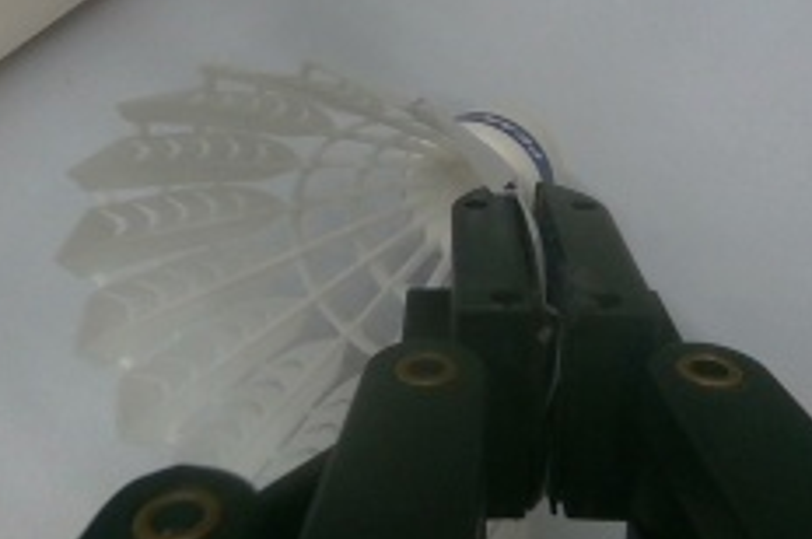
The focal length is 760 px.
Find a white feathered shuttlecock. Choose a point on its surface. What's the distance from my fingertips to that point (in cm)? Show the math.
Where the fingertips would meet: at (507, 253), depth ~ 11.2 cm
White feathered shuttlecock: at (232, 264), depth ~ 14.6 cm
Ahead = object depth - fingertip depth = 14.6 - 11.2 = 3.4 cm
Right of the fingertips ~ -5.0 cm
Down from the fingertips ~ 0.4 cm
Distance = sqrt(ahead**2 + right**2 + down**2) = sqrt(3.4**2 + (-5.0)**2 + 0.4**2) = 6.1 cm
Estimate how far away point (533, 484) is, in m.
0.08
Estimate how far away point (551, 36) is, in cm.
17.9
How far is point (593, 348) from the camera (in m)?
0.08
